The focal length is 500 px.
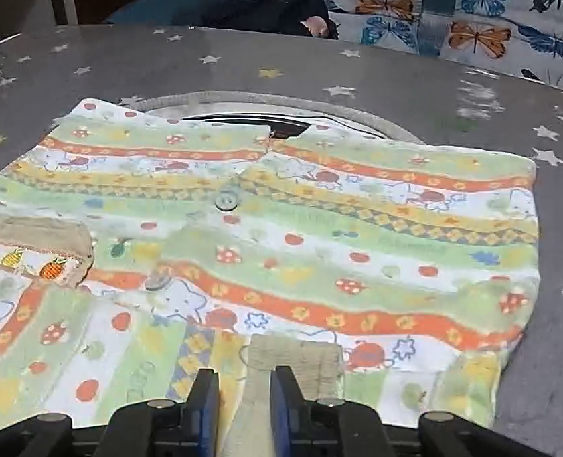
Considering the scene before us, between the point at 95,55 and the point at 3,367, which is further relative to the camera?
the point at 95,55

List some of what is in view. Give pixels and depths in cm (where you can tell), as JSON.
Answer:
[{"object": "shirt", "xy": [310, 227], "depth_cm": 25.6}, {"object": "beige sleeve cuff", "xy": [296, 361]}]

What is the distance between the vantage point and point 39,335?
17.0cm

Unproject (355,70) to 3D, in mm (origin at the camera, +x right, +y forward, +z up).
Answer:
(70, 450, 149)

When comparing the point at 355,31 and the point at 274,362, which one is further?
the point at 355,31

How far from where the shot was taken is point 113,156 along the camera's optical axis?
0.33m

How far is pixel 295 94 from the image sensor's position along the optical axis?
0.40m

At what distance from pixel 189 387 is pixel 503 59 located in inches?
63.58

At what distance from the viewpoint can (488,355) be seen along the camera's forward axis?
0.16 meters

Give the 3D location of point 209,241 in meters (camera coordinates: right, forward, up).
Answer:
(-0.035, 0.242, -0.006)

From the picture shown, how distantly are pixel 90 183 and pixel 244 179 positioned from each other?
9.9 centimetres

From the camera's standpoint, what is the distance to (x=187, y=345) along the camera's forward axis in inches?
6.83

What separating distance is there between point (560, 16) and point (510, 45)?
217 mm

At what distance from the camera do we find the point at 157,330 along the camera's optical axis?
176 millimetres

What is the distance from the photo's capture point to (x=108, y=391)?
0.15 metres

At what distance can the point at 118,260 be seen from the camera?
0.23m

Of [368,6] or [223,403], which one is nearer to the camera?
[223,403]

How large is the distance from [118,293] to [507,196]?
210 mm
